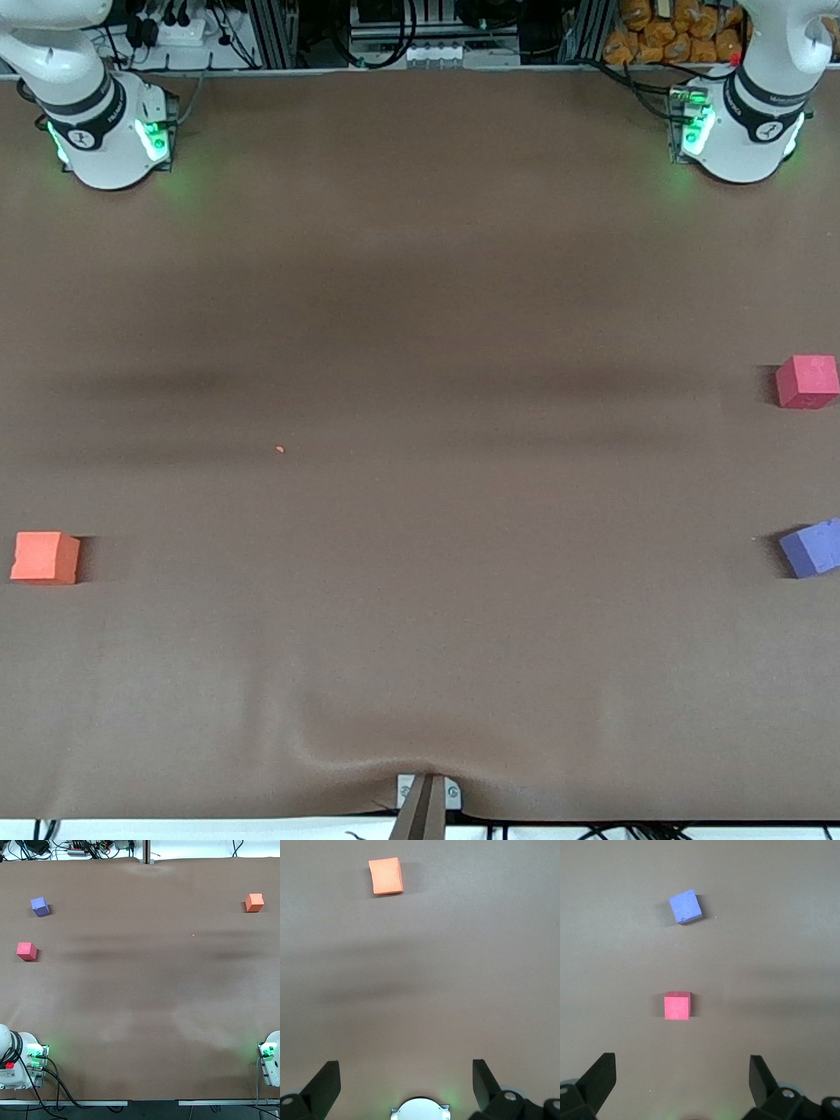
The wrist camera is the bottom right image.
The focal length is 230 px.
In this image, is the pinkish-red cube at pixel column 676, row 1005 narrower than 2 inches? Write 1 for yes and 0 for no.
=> 0
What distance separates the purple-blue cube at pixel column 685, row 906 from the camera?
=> ~20.4 inches
